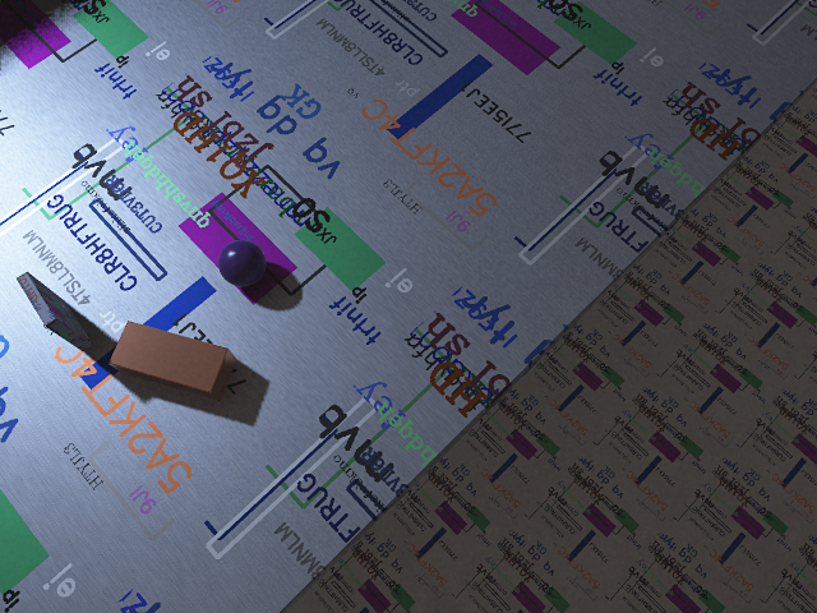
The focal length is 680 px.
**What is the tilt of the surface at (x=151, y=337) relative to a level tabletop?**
0 degrees.

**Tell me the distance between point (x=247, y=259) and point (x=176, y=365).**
10.2 centimetres.

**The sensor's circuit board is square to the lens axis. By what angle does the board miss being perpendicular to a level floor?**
69 degrees.

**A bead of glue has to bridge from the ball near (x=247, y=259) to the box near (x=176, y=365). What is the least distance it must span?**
5.7 centimetres.

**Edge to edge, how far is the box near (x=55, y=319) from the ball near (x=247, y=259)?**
12.1 centimetres.

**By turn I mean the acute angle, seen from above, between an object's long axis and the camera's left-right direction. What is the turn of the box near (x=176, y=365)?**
16 degrees.

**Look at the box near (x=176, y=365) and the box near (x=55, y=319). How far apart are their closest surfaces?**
3.4 centimetres.

